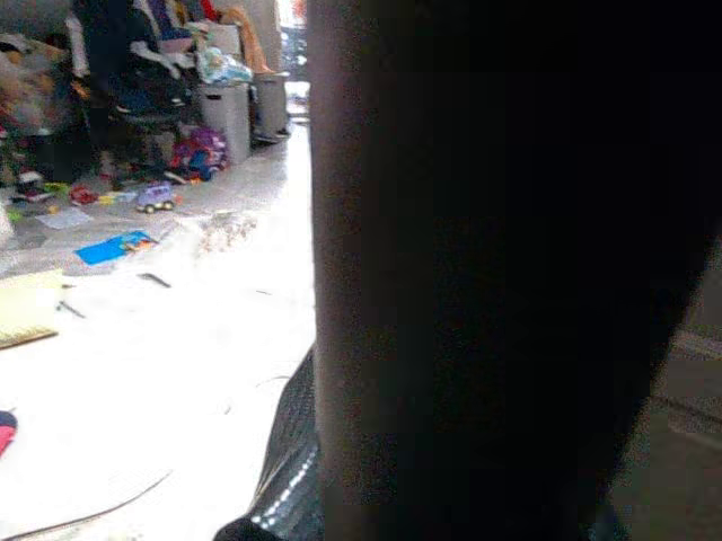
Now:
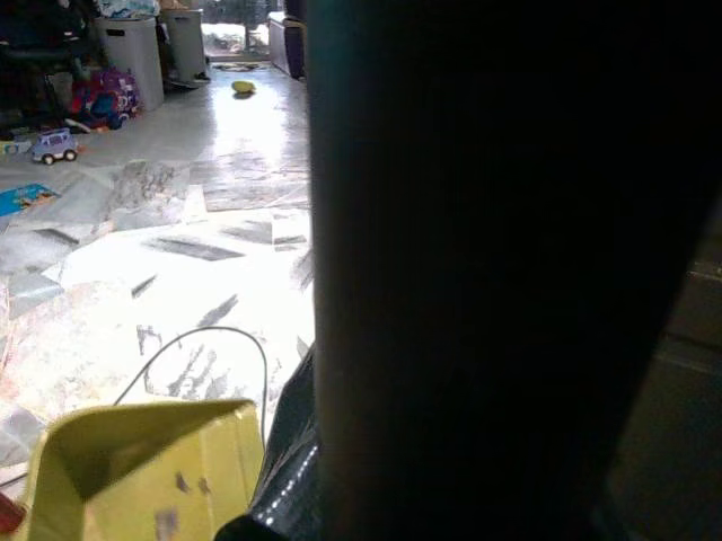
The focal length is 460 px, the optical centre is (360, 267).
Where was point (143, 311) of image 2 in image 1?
[225, 355]
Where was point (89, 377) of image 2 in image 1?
[175, 415]
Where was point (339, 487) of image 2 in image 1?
on the gripper
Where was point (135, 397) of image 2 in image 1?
[215, 439]
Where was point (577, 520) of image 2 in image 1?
on the gripper
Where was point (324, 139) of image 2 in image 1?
on the gripper
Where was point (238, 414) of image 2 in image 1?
hidden
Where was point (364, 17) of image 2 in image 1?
on the gripper
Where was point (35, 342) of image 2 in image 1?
[131, 378]
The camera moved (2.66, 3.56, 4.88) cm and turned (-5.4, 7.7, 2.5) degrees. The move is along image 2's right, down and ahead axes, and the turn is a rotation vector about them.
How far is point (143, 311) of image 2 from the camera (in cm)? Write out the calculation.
In image 1: (225, 355)
Lens distortion: small
With the camera's turn undone = (225, 355) rotated by (5.4, -7.7, -2.5) degrees = (160, 321)
Disparity in x = 160 − 143 = 17 px
Pixels from centre = 160 − 360 = -200 px
Depth = (focal length × move right − pixels from centre × move ahead) / disparity = (460 × 2.66 − (-200) × 4.88) / 17 = (1223.6 − (-976)) / 17 = 2199.6 / 17 = 129.4 cm
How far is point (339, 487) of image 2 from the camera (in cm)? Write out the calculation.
In image 1: it moves with the camera, so can't triangulate
Estimated depth ≈ 8.0 cm
